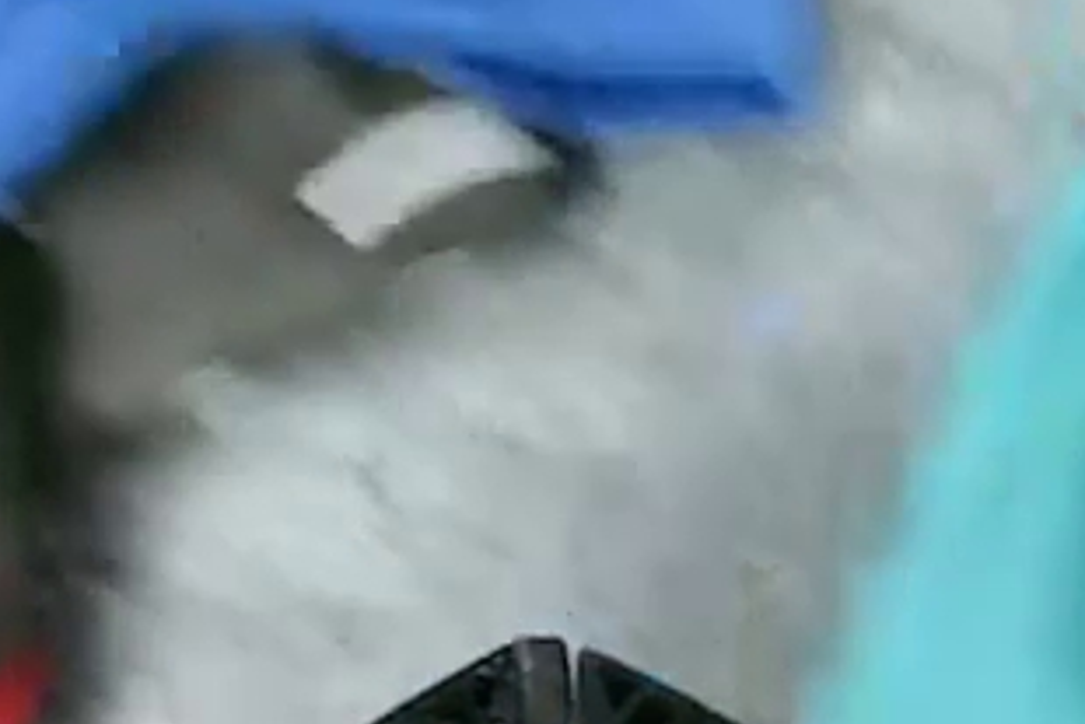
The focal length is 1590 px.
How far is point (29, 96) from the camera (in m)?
0.135
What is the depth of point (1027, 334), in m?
0.139
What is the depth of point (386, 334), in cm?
14.1
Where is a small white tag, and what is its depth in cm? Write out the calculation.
Pixel: (442, 148)
Opposite edges: (315, 211), (506, 122)
Size in the image = √((506 − 315)² + (211 − 122)²) = 211 px
Actual size ≈ 1.8 cm
Depth = focal length × actual size / size in the image = 1590 × 1.8 / 211 = 13.6 cm
